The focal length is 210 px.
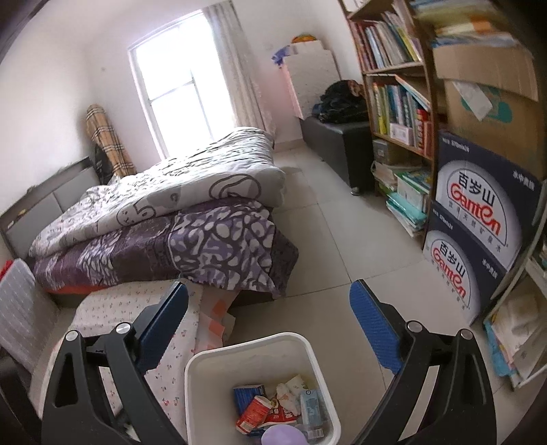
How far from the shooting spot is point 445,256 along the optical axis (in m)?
0.496

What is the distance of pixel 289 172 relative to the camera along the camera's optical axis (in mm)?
1713

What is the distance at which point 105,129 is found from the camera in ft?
6.173

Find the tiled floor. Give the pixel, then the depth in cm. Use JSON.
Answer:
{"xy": [342, 239], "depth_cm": 87.4}

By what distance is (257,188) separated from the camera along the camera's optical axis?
0.591m

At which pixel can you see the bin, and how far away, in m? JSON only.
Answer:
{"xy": [212, 359], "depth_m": 0.319}

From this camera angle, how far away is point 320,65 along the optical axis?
56.42 inches

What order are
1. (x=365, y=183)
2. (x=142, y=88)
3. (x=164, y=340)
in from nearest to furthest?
(x=164, y=340) → (x=365, y=183) → (x=142, y=88)

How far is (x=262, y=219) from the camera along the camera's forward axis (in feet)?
1.803

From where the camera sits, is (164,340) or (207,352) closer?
(164,340)

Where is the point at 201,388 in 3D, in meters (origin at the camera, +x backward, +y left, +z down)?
(-0.289, 0.125, 0.296)

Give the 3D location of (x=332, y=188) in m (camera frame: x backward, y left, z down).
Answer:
(-1.283, -0.398, -0.244)

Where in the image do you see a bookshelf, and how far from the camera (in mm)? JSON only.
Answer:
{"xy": [393, 102], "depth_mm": 662}

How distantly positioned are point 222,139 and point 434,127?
140.8 cm

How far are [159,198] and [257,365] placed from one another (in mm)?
572

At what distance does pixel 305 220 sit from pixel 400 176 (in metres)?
0.518

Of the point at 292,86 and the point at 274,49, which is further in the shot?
the point at 274,49

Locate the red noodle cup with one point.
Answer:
[255, 414]

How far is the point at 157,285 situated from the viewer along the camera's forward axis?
50.4 cm

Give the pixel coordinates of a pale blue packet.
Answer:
(311, 407)

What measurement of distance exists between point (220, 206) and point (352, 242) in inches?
22.37

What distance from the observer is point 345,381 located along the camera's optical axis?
409 millimetres

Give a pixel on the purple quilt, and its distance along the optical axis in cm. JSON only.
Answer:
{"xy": [205, 246], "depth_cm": 50.6}
